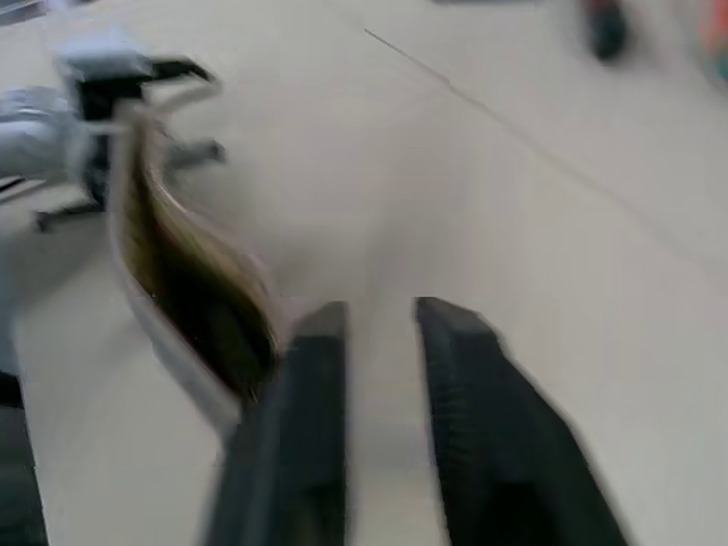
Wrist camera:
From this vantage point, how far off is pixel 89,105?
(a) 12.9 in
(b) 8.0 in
(a)
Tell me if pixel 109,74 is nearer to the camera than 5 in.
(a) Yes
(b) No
(b)
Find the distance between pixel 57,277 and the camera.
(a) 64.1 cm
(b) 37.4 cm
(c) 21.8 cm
(b)
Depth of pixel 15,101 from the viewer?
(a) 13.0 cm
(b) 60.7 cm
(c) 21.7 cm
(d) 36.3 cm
(d)
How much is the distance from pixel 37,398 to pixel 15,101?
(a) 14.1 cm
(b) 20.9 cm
(b)
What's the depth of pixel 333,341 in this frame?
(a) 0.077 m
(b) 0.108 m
(a)
